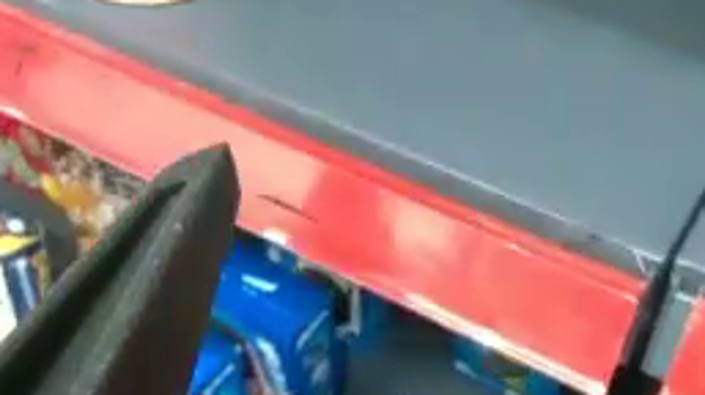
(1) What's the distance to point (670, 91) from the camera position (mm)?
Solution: 324 millimeters.
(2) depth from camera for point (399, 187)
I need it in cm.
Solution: 31 centimeters.
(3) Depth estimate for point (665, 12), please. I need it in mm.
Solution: 364 millimeters.
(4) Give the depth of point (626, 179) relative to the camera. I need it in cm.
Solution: 29 centimeters.
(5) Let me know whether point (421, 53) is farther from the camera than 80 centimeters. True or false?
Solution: False.
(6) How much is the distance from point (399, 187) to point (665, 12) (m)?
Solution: 0.15 meters.
